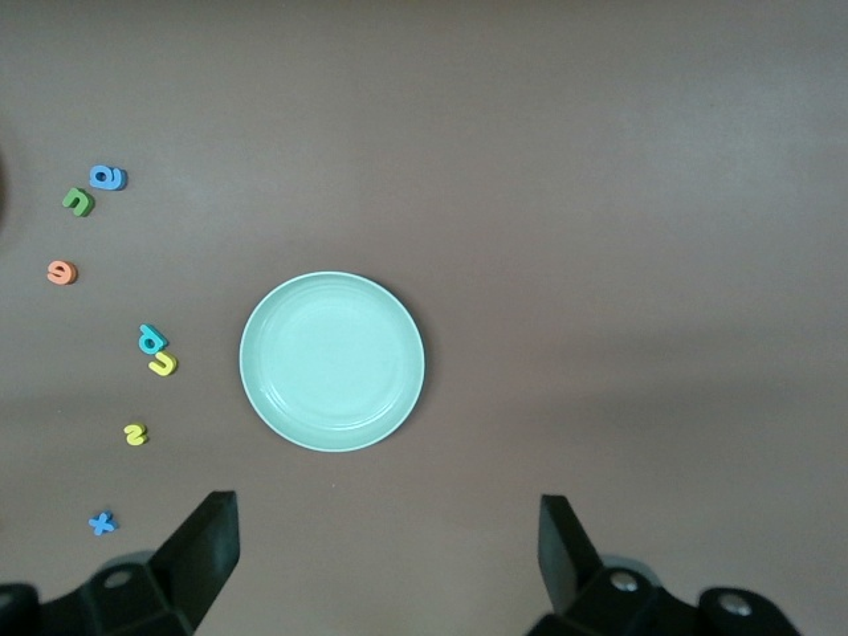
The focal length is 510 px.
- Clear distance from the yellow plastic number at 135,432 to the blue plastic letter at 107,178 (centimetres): 26.0
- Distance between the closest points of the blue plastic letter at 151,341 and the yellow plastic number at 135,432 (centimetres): 8.4
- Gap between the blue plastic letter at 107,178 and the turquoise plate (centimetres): 19.0
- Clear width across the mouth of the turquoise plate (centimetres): 18.8
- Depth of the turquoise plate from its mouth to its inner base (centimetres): 1.8
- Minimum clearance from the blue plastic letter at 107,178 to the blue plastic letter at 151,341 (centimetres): 14.7
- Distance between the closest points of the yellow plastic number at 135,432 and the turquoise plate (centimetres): 13.7
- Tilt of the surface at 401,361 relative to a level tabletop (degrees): 21
